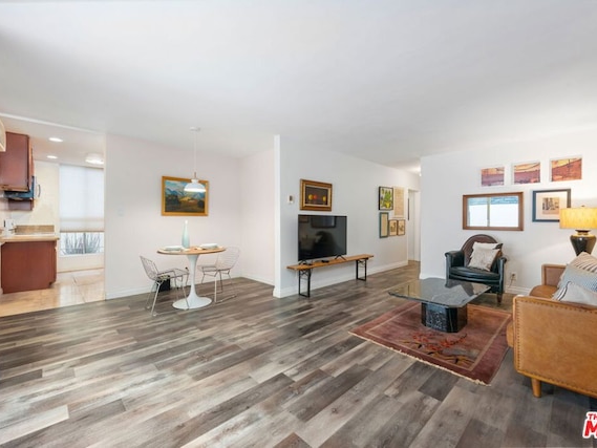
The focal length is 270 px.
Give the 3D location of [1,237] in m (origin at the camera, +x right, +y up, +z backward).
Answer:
(-4.77, -0.22, -4.33)

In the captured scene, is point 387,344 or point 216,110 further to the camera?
point 216,110

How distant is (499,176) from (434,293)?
2.94 m

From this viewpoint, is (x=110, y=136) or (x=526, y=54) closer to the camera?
(x=526, y=54)

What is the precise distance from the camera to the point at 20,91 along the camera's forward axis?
2.84 metres

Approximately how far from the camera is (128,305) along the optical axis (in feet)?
12.7

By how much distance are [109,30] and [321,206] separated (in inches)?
146

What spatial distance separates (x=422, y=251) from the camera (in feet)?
18.4

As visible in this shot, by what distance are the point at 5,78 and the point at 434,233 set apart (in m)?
6.46

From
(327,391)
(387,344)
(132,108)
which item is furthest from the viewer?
(132,108)

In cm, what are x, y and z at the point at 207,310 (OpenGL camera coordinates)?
(-125, -118, -372)

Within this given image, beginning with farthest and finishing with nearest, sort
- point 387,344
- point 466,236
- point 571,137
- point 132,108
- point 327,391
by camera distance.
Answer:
point 466,236 > point 571,137 > point 132,108 > point 387,344 > point 327,391

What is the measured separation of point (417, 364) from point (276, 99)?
2956 mm

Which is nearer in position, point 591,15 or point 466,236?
point 591,15

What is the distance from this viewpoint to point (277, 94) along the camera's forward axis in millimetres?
2884

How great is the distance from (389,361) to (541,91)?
3130 mm

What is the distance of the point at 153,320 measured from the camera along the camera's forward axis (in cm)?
333

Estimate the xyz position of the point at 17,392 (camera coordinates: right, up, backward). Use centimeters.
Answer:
(-202, -122, -194)

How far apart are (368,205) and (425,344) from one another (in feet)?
12.6

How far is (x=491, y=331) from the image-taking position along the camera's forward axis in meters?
2.97

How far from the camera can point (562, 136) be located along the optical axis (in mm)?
4161

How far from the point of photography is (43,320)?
328cm

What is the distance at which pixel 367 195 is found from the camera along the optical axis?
6.09 metres
